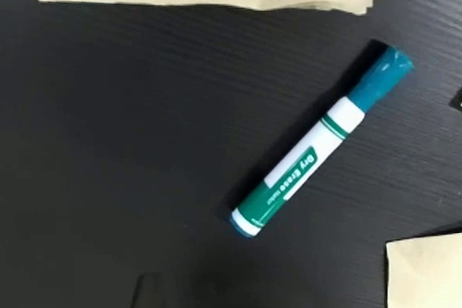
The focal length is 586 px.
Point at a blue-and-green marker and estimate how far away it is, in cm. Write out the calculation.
Pixel: (315, 148)
Edges: (236, 229), (402, 52)
Span in the image = √((402 - 236)² + (229 - 52)²) = 243 px
Real span ≈ 13.2 cm
Distance from the camera = focal length · real span / span in the image = 586 · 13.2 / 243 = 31.8 cm
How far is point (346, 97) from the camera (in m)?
0.32
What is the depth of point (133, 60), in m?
0.31
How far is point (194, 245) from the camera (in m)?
0.38
